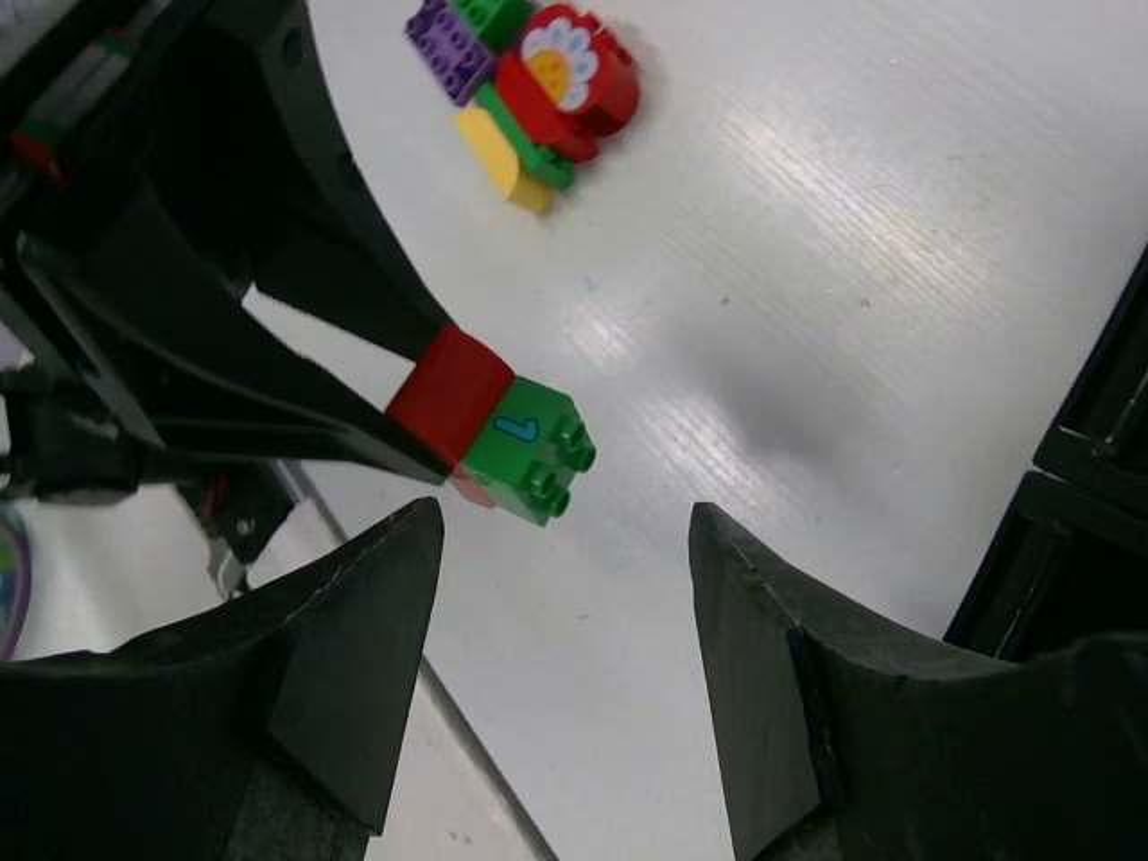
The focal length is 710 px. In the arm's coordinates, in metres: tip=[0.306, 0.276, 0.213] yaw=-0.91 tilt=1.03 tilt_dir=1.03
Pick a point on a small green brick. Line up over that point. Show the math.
Small green brick: at (531, 449)
Spot straight below the gripper: (804, 486)
Error right in the picture ~ -0.032 m
Error up in the picture ~ 0.015 m
Picture right, in the arm's axes = (cos(yaw), sin(yaw)) = (cos(-0.91), sin(-0.91)) = (0.614, -0.790)
Picture up, in the arm's axes = (-sin(yaw), cos(yaw)) = (0.790, 0.614)
Move = error right * picture right + error up * picture up = -0.032 * (0.614, -0.790) + 0.015 * (0.790, 0.614) = (-0.008, 0.034) m
New position = tip + move = (0.306, 0.276) + (-0.008, 0.034) = (0.298, 0.310) m
Distance to move = sqrt((-0.008)**2 + 0.034**2) = 0.035 m
Already lined up (within 0.02 m)? 0.035 >= 0.02, so no
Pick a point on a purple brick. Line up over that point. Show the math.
Purple brick: at (460, 61)
Spot straight below the gripper: (804, 486)
Error right in the picture ~ -0.165 m
Error up in the picture ~ 0.222 m
Picture right, in the arm's axes = (cos(yaw), sin(yaw)) = (cos(-0.91), sin(-0.91)) = (0.614, -0.790)
Picture up, in the arm's axes = (-sin(yaw), cos(yaw)) = (0.790, 0.614)
Move = error right * picture right + error up * picture up = -0.165 * (0.614, -0.790) + 0.222 * (0.790, 0.614) = (0.074, 0.267) m
New position = tip + move = (0.306, 0.276) + (0.074, 0.267) = (0.380, 0.543) m
Distance to move = sqrt(0.074**2 + 0.267**2) = 0.277 m
Already lined up (within 0.02 m)? 0.277 >= 0.02, so no
